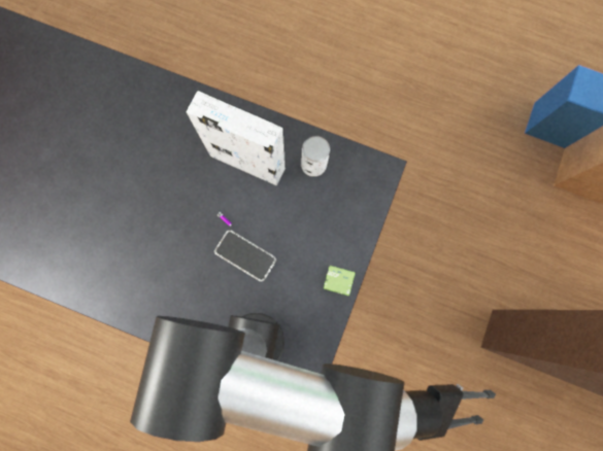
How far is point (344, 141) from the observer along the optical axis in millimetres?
1194

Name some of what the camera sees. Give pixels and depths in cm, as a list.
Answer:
- can (314, 155): 105.7 cm
- box (339, 280): 109.6 cm
- phone (245, 255): 112.5 cm

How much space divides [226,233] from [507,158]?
4.793 ft

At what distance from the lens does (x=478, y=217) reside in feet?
6.41

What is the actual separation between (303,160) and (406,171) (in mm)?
1010

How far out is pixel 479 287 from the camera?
1.90 meters

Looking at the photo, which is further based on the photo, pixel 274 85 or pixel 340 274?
pixel 274 85

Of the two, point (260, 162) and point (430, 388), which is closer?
point (430, 388)

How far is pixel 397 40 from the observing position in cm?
210.7

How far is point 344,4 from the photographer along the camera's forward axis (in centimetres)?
213.7

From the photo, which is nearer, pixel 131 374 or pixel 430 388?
pixel 430 388

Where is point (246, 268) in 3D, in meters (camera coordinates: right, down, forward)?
(-0.138, 0.108, 1.119)

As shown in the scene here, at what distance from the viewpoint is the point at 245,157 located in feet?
3.41

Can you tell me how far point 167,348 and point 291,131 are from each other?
0.82m

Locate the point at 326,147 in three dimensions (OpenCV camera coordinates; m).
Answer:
(0.059, -0.187, 1.062)

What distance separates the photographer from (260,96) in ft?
6.70

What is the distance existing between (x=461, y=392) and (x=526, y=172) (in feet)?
5.29

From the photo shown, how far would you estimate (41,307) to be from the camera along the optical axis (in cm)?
185.2
